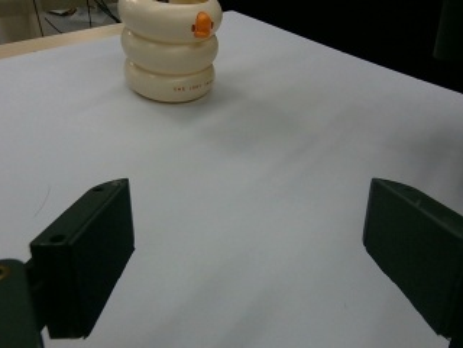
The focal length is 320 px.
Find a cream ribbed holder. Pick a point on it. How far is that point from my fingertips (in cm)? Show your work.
Where the fingertips would meet: pixel (251, 195), depth ~ 11.4 cm
Cream ribbed holder: pixel (170, 39), depth ~ 29.3 cm
Forward = object depth - fingertip depth = 29.3 - 11.4 = 17.9 cm
Right of the fingertips ~ -6.0 cm
Down from the fingertips ~ -13.3 cm
Distance = sqrt(forward**2 + right**2 + down**2) = sqrt(17.9**2 + (-6.0)**2 + (-13.3)**2) = 23.1 cm
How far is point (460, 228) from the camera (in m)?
0.071
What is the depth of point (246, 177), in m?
0.274
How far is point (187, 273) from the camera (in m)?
0.199
